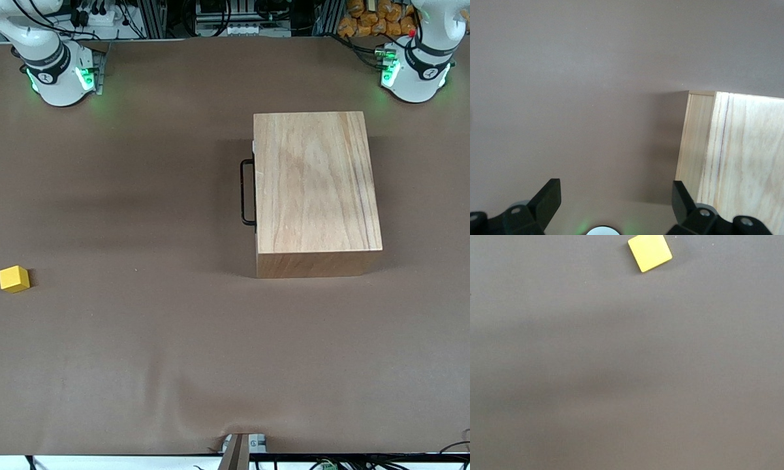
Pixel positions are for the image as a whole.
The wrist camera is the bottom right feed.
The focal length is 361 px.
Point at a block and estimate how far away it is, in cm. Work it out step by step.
Pixel: (651, 248)
Edges: (632, 257), (666, 241)
Apparent size = √((666 - 632)² + (257 - 241)²) = 38 px
Actual size ≈ 5.4 cm
Depth = focal length × actual size / apparent size = 361 × 5.4 / 38 = 51.3 cm
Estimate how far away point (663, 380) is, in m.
0.63
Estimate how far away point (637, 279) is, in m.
0.58
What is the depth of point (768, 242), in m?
0.56
